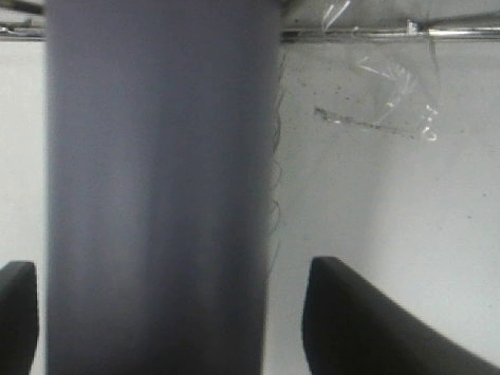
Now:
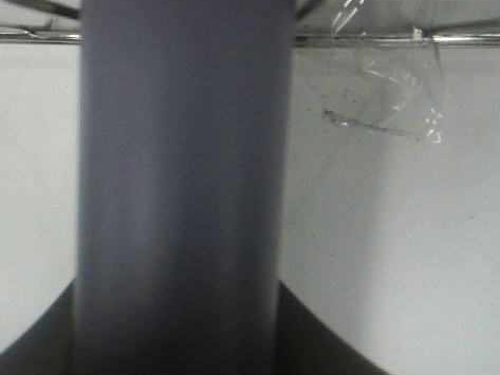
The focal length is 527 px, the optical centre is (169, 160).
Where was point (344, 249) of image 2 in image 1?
[337, 251]
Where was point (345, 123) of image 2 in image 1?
[337, 121]
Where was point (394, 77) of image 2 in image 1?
[388, 73]
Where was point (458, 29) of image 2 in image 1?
[454, 22]
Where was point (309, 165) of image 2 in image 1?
[300, 165]
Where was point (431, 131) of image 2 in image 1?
[427, 128]
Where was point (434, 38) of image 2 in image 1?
[430, 32]
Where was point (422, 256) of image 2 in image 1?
[418, 257]
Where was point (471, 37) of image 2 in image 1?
[469, 31]
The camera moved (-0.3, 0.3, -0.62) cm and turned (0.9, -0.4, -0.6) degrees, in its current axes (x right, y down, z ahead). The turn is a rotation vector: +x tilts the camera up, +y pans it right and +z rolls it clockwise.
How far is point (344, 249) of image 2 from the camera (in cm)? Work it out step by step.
Match in image 1: (337, 251)
Lens distortion: small
Without the rotation = (337, 251) rotated by (-0.9, 0.4, 0.6) degrees = (341, 262)
Shift in y = 262 - 249 = 13 px
Pixels from centre = 262 - 160 = 102 px
Depth = (focal length * move down - pixels from centre * move ahead) / shift = (527 * 0.3 - 102 * (-0.62)) / 13 = (158.1 - (-63.24)) / 13 = 221.34 / 13 = 17.0 cm
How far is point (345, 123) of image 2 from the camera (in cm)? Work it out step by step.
Match in image 1: (337, 121)
Lens distortion: small
Without the rotation = (337, 121) rotated by (-0.9, 0.4, 0.6) degrees = (341, 131)
Shift in y = 131 - 123 = 8 px, too small to triangulate
Depth ≈ 16.0 cm
